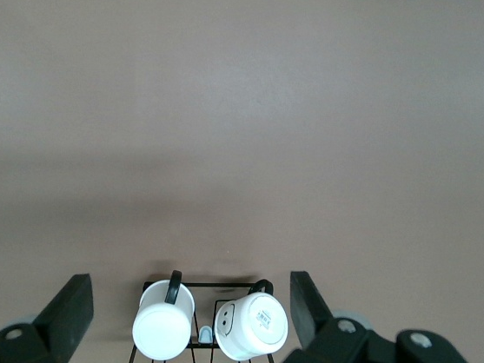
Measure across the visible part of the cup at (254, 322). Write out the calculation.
True span ≈ 11.6 cm
Edge pixels: (216, 340), (282, 309)
Apparent span = √((282 − 216)² + (340 − 309)²) = 73 px
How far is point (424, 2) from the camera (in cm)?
60.0
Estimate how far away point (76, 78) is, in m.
0.589
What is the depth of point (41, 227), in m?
0.620
